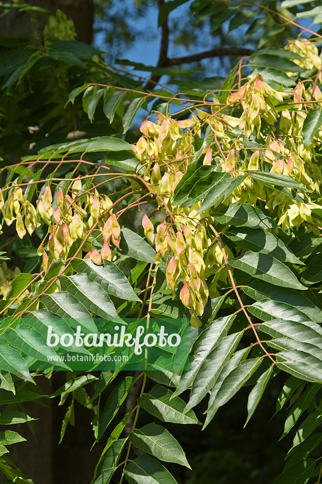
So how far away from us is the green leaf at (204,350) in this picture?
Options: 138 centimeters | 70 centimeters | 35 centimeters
70 centimeters
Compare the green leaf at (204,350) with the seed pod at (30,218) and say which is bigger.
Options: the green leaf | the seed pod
the green leaf
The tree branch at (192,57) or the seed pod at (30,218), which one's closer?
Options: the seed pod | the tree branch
the seed pod
